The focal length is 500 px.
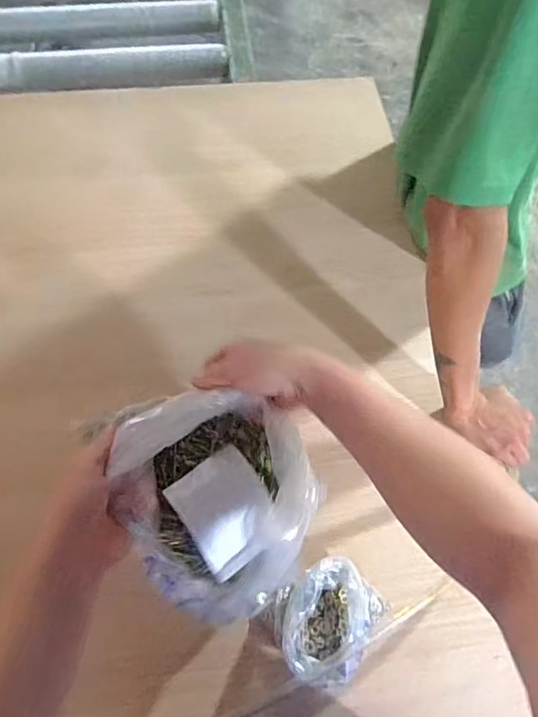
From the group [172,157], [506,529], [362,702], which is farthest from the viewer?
[172,157]

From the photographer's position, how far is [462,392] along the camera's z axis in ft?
1.91

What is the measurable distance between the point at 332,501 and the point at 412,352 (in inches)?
8.83

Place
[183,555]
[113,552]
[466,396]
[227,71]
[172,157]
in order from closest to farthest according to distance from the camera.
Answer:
[113,552]
[183,555]
[466,396]
[172,157]
[227,71]

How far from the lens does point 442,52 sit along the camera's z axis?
41.5cm

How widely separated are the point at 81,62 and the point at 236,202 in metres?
0.52

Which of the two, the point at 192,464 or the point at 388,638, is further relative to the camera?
the point at 388,638

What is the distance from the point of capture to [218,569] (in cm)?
44.4

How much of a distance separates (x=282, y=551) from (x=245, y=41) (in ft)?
3.44

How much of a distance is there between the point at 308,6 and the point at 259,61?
0.31 meters

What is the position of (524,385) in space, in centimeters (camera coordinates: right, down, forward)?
(76.6, 8.1, 151.5)

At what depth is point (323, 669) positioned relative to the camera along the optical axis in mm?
474

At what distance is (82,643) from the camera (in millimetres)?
373

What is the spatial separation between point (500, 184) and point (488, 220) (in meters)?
0.03

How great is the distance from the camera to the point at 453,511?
33.0 cm

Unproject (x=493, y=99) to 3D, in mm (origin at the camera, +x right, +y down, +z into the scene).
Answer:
(172, -198, 386)

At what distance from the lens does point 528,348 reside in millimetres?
1603

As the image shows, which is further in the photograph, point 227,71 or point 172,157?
point 227,71

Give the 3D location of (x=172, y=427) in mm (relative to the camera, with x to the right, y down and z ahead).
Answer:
(-83, 60, 436)

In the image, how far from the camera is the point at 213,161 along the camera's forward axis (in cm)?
86.7

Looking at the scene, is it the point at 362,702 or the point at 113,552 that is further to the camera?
the point at 362,702

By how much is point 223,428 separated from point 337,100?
75.9 centimetres

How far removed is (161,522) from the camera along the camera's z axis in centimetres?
46.1
